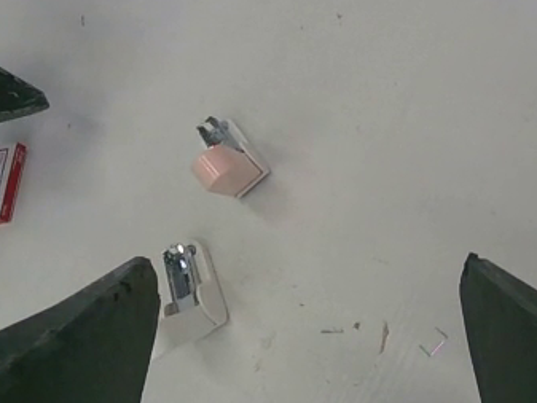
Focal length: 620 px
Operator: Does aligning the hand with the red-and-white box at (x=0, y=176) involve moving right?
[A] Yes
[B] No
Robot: B
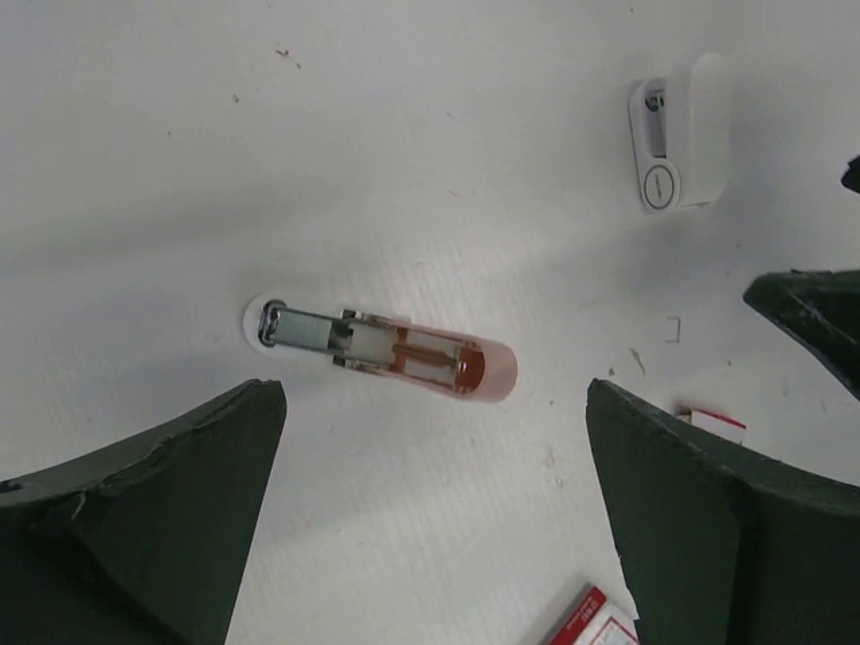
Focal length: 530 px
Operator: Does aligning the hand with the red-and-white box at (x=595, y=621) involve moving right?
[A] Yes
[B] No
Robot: A
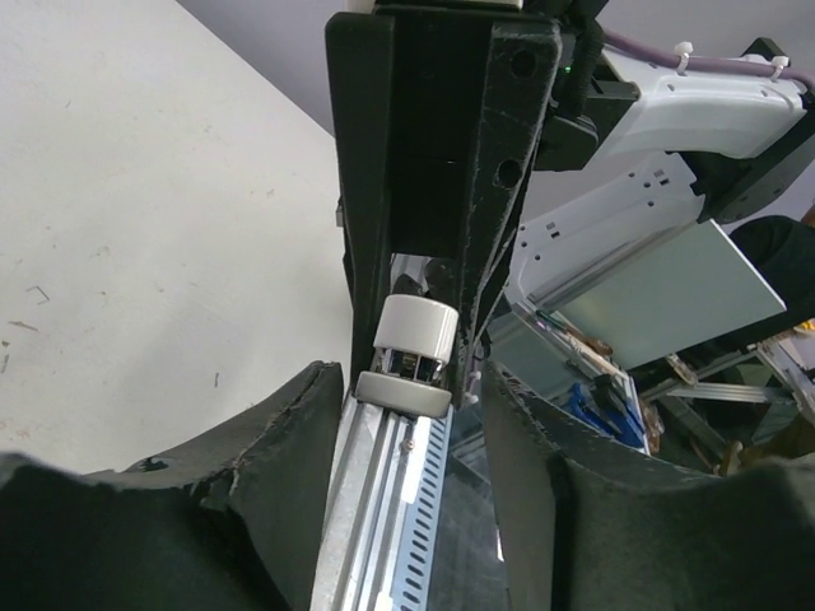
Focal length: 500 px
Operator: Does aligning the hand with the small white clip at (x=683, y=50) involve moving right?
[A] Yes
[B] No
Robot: A
